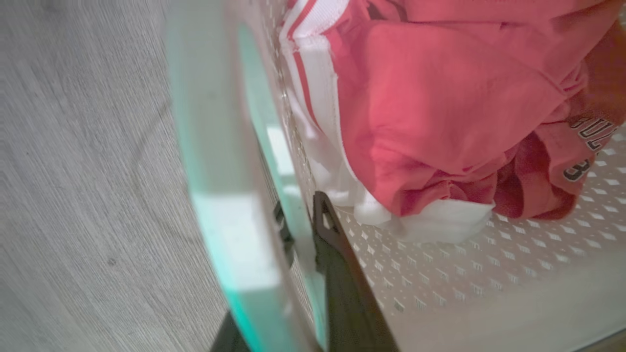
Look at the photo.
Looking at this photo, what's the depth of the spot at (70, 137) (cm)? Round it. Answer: 23 centimeters
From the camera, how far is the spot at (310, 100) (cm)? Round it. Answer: 13 centimeters
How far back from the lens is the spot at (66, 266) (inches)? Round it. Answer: 11 inches
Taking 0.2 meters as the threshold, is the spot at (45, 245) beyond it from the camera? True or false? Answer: True
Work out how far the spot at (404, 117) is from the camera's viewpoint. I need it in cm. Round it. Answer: 14 centimeters
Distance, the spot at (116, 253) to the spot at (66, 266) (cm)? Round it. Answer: 7 centimeters
